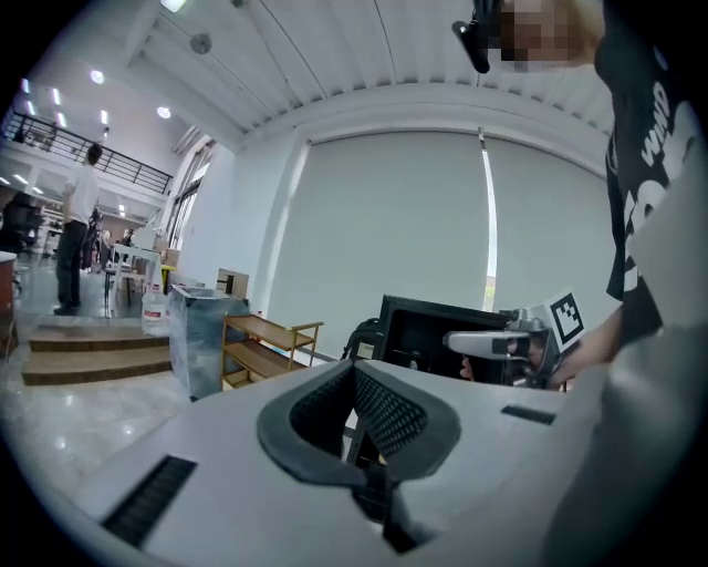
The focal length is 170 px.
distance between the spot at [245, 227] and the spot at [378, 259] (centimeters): 136
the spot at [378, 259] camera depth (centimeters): 121
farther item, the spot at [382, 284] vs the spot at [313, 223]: spot at [313, 223]
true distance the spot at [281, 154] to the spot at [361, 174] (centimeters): 93
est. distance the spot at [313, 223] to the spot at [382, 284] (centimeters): 82
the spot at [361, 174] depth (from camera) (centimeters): 134
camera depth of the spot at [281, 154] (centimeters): 146
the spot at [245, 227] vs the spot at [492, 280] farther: spot at [245, 227]
